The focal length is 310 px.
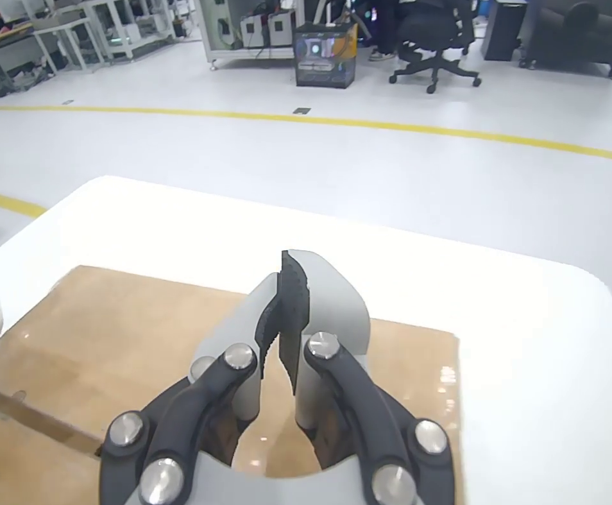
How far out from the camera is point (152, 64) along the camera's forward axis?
3.678 metres

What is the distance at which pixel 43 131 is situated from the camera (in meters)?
2.569

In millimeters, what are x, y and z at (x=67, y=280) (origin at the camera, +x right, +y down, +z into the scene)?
(-208, 24, 246)

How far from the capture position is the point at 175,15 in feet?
14.203

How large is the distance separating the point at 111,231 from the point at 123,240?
0.151 ft

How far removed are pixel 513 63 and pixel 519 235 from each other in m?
2.421

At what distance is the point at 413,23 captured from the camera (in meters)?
2.335

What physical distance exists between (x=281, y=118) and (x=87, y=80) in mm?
2948

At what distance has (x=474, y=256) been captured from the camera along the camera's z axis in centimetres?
45.1

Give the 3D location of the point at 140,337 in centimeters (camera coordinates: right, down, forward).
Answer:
(-11.8, 5.9, 20.2)

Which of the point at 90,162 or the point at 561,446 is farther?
the point at 90,162

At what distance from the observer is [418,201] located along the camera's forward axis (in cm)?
153.1

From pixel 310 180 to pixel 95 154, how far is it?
165.0cm

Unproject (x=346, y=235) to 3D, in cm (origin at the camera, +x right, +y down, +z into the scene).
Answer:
(5.8, -2.5, 50.1)

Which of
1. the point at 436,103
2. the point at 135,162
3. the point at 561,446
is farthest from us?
the point at 436,103

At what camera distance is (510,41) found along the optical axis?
2.790 metres

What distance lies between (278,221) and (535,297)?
0.389 m

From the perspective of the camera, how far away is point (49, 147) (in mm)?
2304

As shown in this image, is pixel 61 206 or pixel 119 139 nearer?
pixel 61 206

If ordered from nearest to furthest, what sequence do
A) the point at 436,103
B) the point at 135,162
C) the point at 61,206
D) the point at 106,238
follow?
the point at 106,238 < the point at 61,206 < the point at 135,162 < the point at 436,103

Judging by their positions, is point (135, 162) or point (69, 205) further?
point (135, 162)

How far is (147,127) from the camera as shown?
2.386 m

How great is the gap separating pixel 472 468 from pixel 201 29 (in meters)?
3.987
